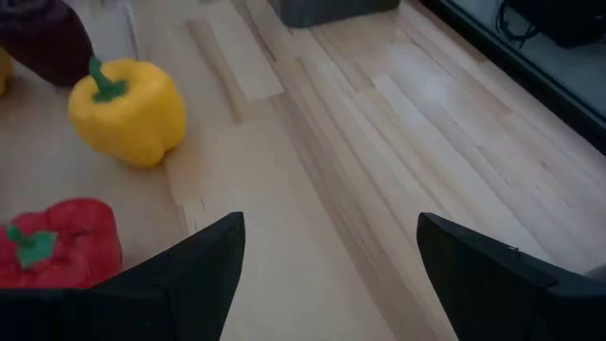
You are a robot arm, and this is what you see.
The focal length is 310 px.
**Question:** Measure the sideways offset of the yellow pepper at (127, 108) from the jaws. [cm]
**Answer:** left: 13.7

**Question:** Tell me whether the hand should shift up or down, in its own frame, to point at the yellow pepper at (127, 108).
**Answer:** up

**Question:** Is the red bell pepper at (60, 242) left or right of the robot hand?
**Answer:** left

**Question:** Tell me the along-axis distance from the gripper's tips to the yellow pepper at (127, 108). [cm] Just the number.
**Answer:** 12.3

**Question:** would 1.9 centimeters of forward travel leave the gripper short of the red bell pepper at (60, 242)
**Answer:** yes

